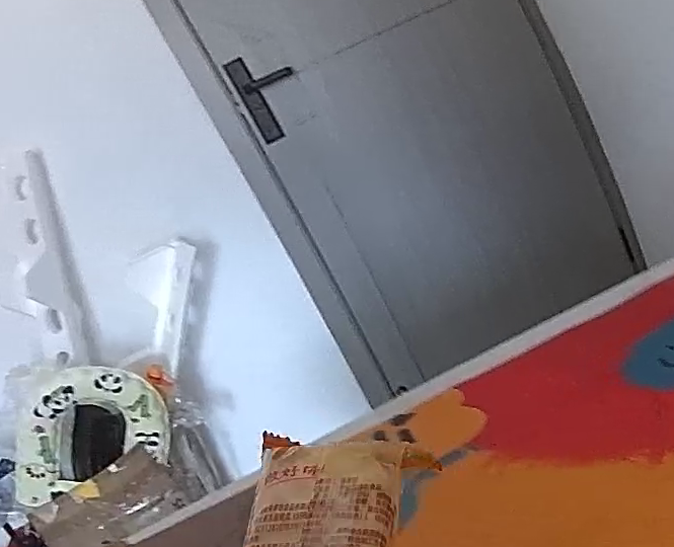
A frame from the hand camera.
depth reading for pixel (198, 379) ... 1.98 m
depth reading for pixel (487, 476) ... 0.41 m
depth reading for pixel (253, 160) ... 1.89 m
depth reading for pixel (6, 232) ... 1.86 m
